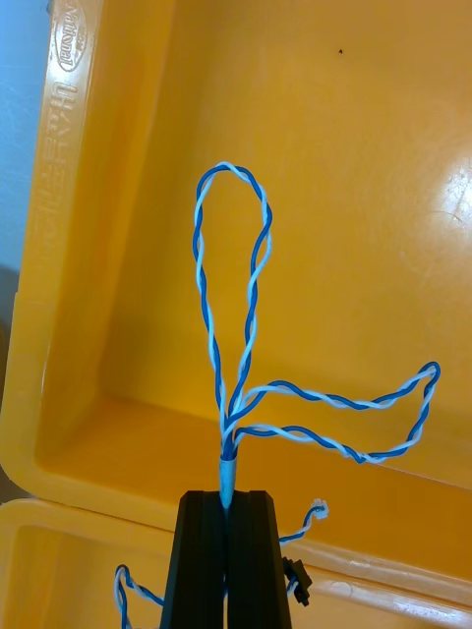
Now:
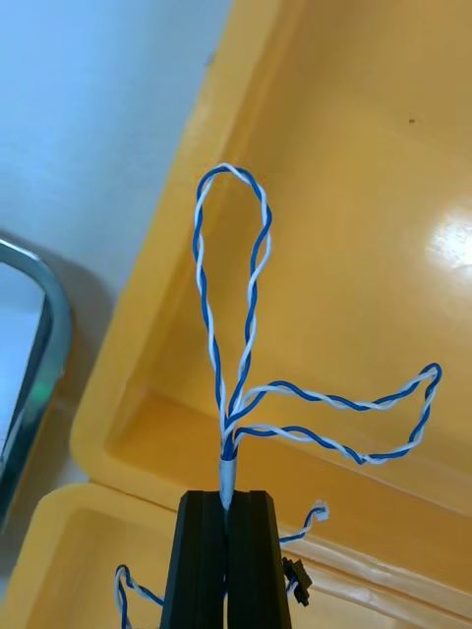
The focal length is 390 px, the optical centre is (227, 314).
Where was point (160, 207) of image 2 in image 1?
[33, 191]
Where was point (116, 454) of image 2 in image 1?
[52, 466]
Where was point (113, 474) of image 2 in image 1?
[51, 487]
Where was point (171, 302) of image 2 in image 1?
[106, 294]
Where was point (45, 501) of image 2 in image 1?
out of view
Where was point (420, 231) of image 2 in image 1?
[370, 179]
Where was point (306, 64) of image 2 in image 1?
[207, 1]
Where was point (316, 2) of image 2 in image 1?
out of view
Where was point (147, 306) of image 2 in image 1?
[44, 304]
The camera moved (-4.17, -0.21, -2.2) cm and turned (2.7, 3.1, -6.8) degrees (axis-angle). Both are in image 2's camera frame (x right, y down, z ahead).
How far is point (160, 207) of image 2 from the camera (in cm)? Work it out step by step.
Match in image 1: (33, 191)
Lens distortion: small
Corrected for the turn = (33, 191) rotated by (-2.7, -3.1, 6.8) degrees = (24, 184)
Shift in x = 24 − 160 = -136 px
Pixels from centre = 24 − 227 = -203 px
Depth = (focal length × move right − pixels from centre × move ahead) / shift = (390 × (-4.17) − (-203) × (-2.2)) / (-136) = (-1626.3 − 446.6) / (-136) = -2072.9 / (-136) = 15.2 cm
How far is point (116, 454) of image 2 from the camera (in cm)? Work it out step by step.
Match in image 1: (52, 466)
Lens distortion: small
Corrected for the turn = (52, 466) rotated by (-2.7, -3.1, 6.8) degrees = (4, 468)
Shift in x = 4 − 116 = -112 px
Pixels from centre = 4 − 227 = -223 px
Depth = (focal length × move right − pixels from centre × move ahead) / shift = (390 × (-4.17) − (-223) × (-2.2)) / (-112) = (-1626.3 − 490.6) / (-112) = -2116.9 / (-112) = 18.9 cm
